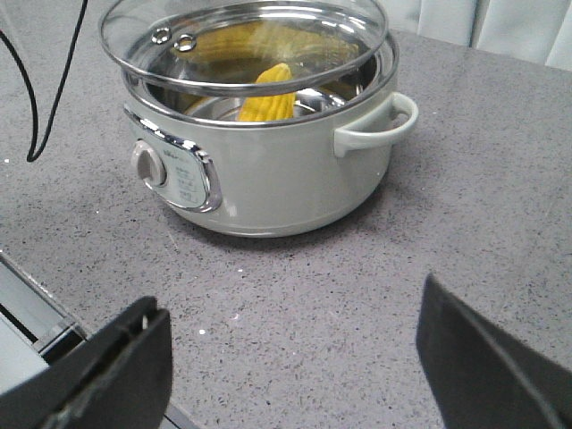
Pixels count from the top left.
the yellow corn at pixel (271, 107) left-right relation to gripper - Left
EE vertical move in image to aim at the yellow corn at pixel (271, 107) - Up
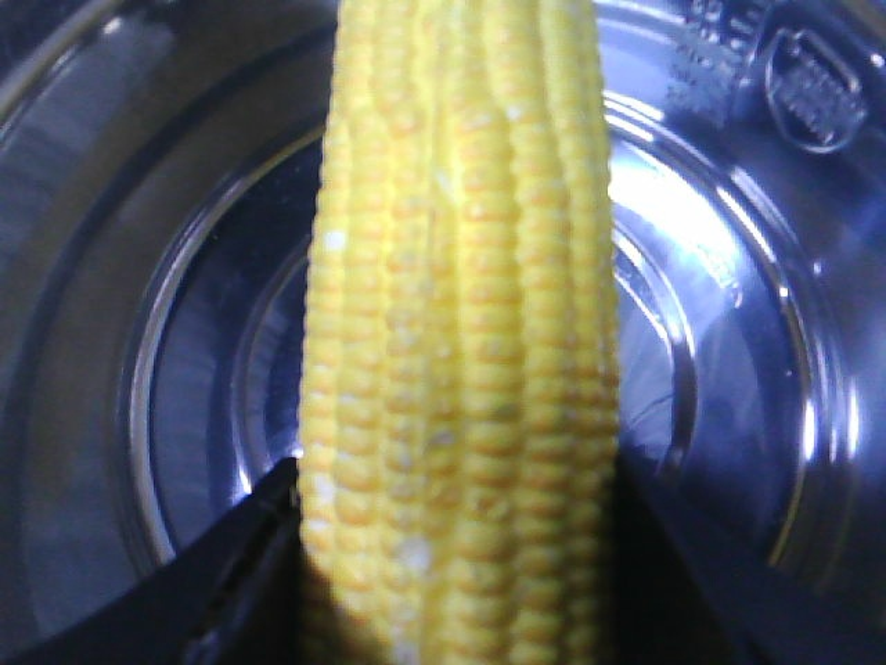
EE vertical move in image to aim at the yellow corn at pixel (460, 384) - Up
